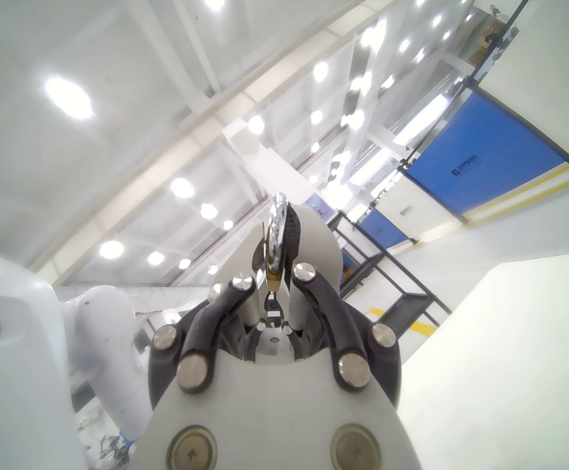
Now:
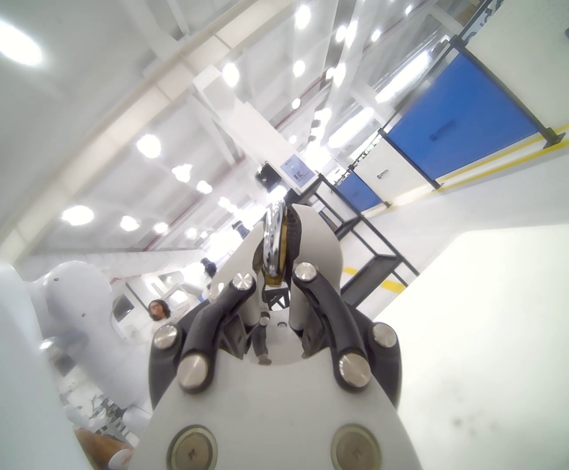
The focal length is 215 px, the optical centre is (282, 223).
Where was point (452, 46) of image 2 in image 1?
[465, 86]
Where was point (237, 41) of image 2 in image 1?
[262, 96]
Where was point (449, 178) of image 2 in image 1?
[478, 212]
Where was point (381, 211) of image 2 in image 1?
[407, 248]
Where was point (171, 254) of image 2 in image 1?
[192, 291]
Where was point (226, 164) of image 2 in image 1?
[249, 203]
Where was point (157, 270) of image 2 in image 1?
[178, 306]
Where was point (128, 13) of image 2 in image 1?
[168, 75]
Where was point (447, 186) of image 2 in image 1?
[476, 220]
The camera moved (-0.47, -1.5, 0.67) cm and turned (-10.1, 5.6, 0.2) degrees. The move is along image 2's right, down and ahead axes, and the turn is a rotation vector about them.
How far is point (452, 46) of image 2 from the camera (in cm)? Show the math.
In image 1: (465, 86)
Lens distortion: too large to triangulate
Depth ~ 154.8 cm
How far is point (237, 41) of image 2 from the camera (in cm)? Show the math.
In image 1: (262, 96)
Lens distortion: too large to triangulate
Depth ~ 297.8 cm
